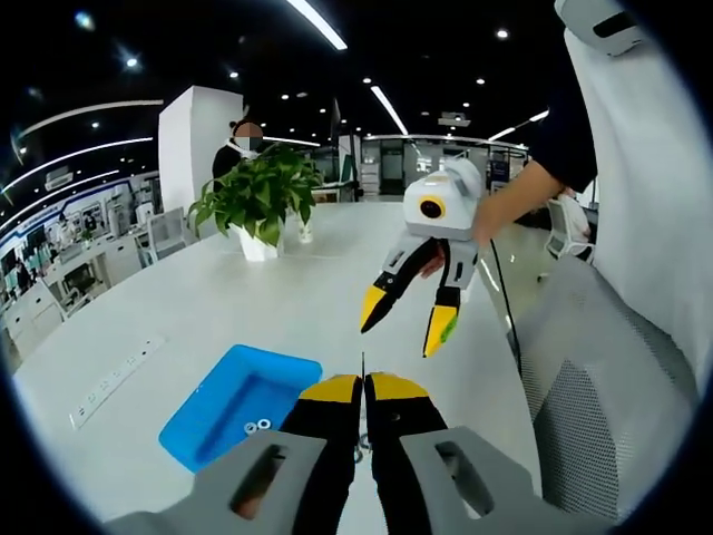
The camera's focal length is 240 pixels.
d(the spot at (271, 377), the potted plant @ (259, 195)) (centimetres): 41.0
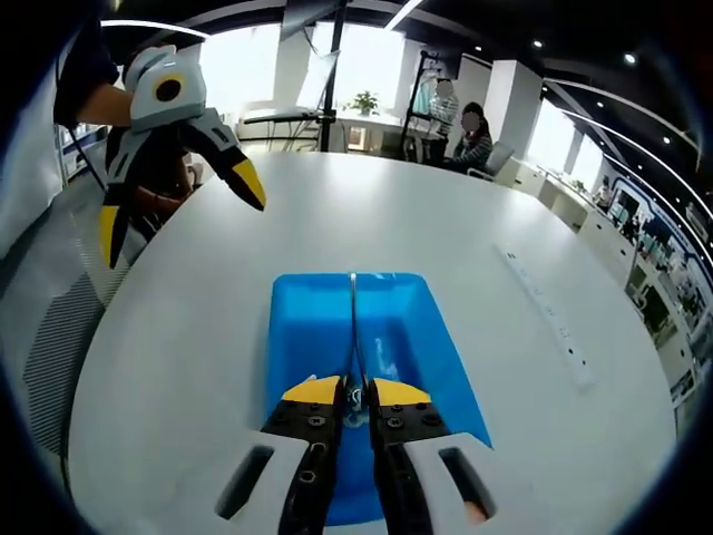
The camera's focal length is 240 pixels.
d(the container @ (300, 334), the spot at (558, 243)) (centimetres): 66.5
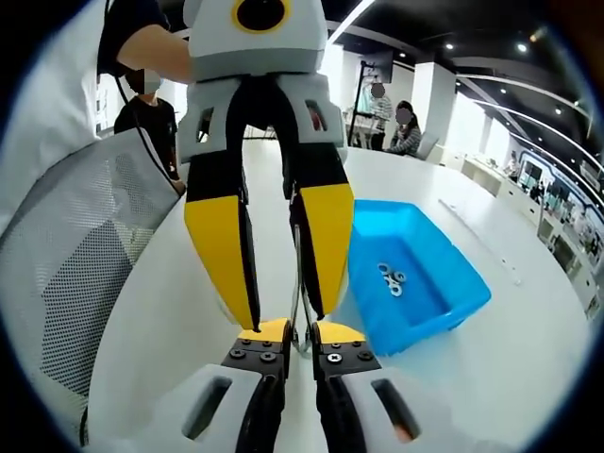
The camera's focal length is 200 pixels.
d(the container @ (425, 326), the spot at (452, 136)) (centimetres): 480.6
